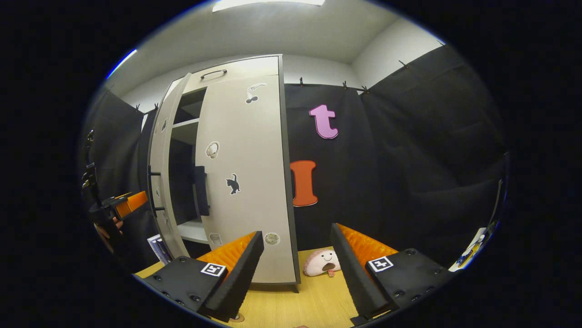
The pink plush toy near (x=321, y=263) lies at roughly 60.6 cm from the camera.
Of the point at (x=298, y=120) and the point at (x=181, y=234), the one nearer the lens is the point at (x=181, y=234).
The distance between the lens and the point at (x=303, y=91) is 97.6 cm.
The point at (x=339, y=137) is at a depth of 95.3 cm.
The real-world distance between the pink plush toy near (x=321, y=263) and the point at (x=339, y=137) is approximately 91.0 cm.
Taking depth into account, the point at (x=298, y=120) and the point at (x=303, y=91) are 30.3 cm apart.
